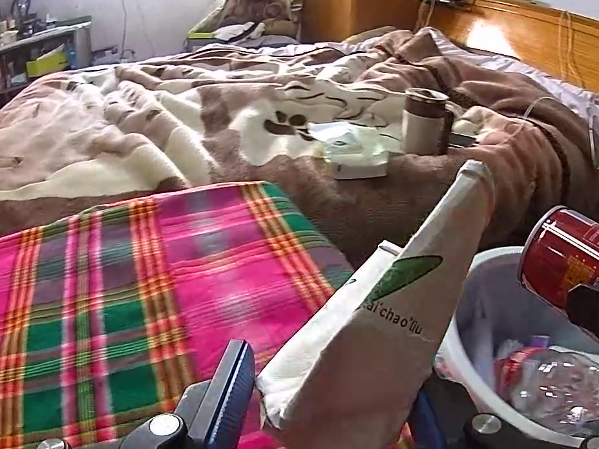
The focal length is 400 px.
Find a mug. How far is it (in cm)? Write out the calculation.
Pixel: (422, 119)
Edges: (402, 119), (451, 124)
Apparent size = √((451 − 402)² + (124 − 119)²) = 49 px
Physical size ≈ 9.6 cm
Distance = focal length × physical size ÷ apparent size = 400 × 9.6 ÷ 49 = 78.4 cm
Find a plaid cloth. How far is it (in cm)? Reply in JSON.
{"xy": [41, 342], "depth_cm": 25.6}
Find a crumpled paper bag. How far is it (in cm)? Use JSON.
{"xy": [384, 335], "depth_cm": 9.4}
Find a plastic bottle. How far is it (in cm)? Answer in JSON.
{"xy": [557, 381], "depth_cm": 27.6}
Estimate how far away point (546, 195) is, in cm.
77.6
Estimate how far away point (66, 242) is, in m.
0.354
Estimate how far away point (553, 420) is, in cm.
25.0
